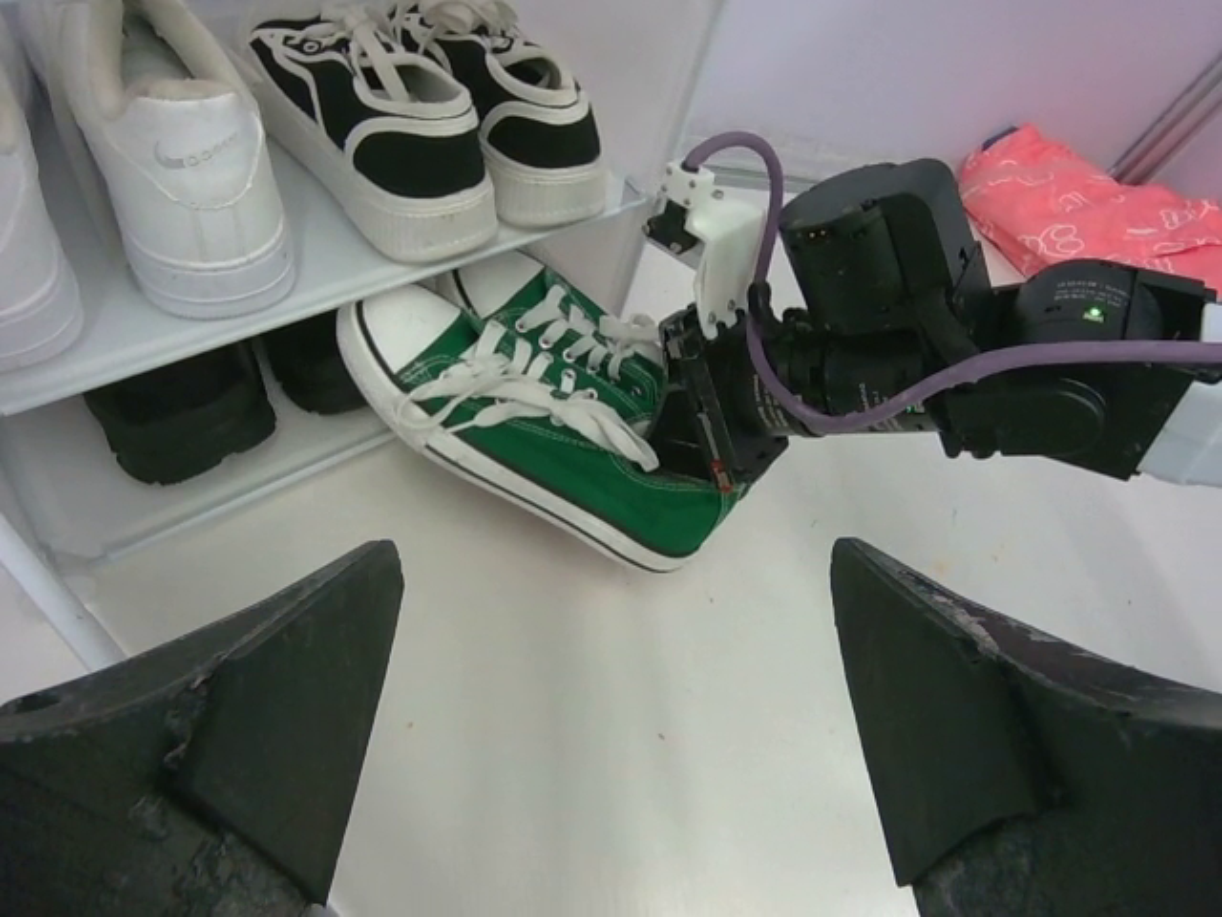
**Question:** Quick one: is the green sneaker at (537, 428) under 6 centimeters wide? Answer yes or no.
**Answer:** no

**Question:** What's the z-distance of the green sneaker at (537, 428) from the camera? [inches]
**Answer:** The camera sees the green sneaker at (537, 428) at a depth of 16.7 inches.

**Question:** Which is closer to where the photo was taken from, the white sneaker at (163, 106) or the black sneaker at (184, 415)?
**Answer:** Comparing the white sneaker at (163, 106) with the black sneaker at (184, 415), the nearer to the camera is the white sneaker.

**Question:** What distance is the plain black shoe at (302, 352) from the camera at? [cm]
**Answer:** The plain black shoe at (302, 352) is at a depth of 45.4 centimeters.

